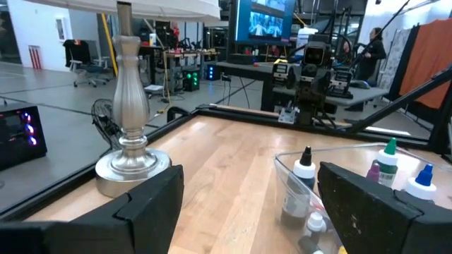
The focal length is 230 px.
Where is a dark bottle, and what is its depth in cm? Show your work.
Position in the image: (295, 208)
Opposite edges: (290, 229), (309, 147)
Apparent size = √((309 - 290)² + (229 - 147)²) = 84 px
Actual size ≈ 11.5 cm
Depth = focal length · actual size / apparent size = 230 · 11.5 / 84 = 31.5 cm
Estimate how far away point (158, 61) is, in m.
3.98
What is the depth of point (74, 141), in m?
2.21
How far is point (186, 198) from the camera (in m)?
0.37
